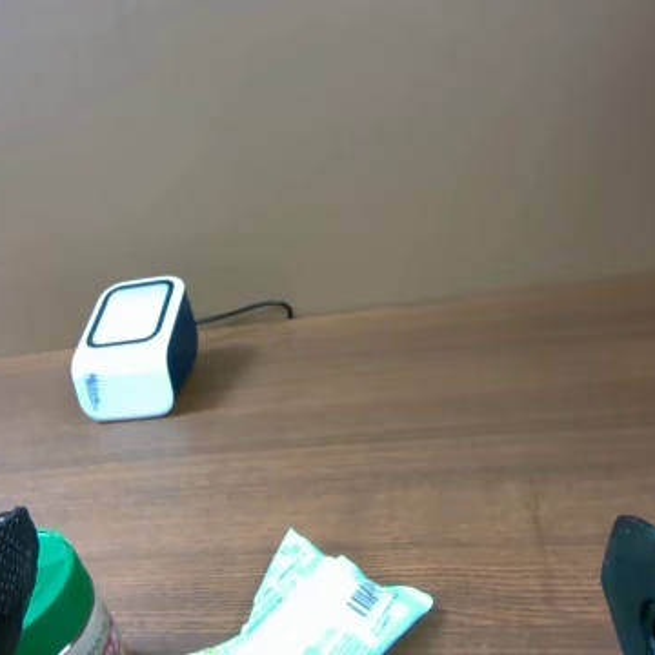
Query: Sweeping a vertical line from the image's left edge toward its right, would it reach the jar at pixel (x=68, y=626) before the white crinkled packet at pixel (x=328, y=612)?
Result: Yes.
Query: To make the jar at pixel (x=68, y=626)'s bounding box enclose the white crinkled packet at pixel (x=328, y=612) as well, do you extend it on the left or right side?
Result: Right.
